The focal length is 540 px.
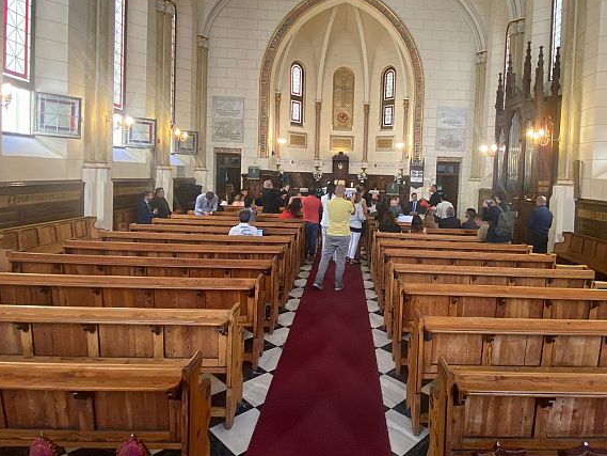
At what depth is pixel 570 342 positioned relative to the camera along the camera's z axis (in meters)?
3.64

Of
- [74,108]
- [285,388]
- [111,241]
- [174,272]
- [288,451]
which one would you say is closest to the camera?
[288,451]

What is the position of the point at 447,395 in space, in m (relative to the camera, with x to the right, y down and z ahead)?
(0.70, 0.82, 2.57)

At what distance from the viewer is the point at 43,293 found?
196 inches

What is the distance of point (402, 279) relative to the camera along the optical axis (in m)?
5.74

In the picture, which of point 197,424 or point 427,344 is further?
point 427,344

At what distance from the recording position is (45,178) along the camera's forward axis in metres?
10.2

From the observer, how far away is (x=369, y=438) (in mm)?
3583

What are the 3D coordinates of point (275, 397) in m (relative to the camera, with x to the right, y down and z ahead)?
(-0.21, 1.32, 4.26)

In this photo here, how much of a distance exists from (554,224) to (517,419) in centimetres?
890

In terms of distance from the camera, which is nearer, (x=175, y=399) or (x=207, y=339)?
(x=175, y=399)

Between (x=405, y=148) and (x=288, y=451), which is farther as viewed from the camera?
(x=405, y=148)

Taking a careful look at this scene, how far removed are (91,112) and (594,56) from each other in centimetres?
979

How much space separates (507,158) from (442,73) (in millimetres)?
7849

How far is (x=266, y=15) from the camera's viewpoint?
20822 millimetres

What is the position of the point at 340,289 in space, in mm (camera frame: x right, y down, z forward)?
(561, 914, 7994)

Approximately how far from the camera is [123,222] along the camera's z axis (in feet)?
43.3

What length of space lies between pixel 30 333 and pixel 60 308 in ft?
0.78

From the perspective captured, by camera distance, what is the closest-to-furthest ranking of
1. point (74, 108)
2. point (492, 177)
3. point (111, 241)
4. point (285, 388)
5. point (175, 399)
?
point (175, 399), point (285, 388), point (111, 241), point (74, 108), point (492, 177)

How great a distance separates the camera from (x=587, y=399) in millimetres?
2626

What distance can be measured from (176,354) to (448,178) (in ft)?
61.5

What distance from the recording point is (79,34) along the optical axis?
36.6 ft

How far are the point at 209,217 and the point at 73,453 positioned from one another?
775cm
